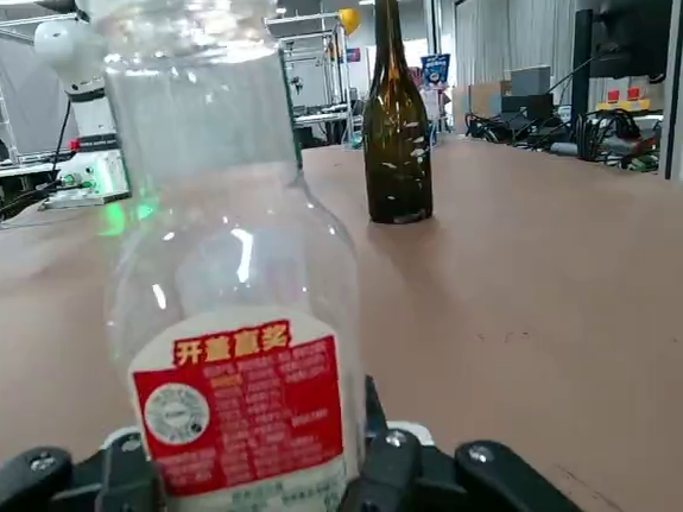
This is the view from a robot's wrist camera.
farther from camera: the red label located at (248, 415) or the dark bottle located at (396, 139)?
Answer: The dark bottle.
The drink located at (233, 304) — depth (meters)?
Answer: 0.090m.
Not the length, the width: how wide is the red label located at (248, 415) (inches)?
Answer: 1.6in.
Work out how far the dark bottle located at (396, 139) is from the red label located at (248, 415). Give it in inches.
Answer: 20.1in.
